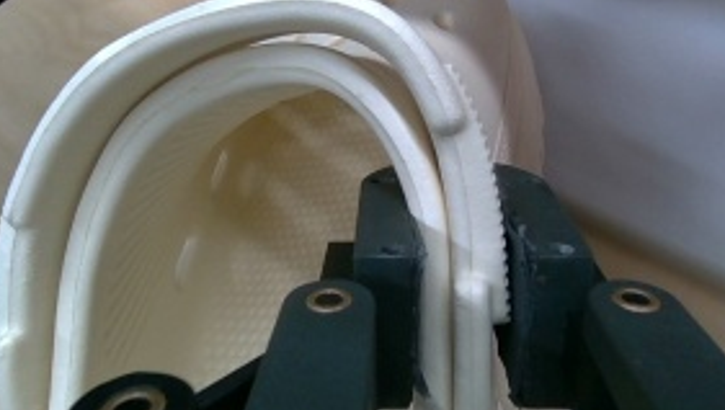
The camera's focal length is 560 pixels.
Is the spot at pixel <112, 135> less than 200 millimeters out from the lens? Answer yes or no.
yes
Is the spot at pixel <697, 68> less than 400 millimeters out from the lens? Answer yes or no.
yes
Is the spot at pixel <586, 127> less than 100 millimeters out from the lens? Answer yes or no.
no
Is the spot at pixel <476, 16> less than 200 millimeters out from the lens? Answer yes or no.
yes
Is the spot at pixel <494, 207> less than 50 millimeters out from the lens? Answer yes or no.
no
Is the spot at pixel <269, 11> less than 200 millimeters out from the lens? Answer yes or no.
yes
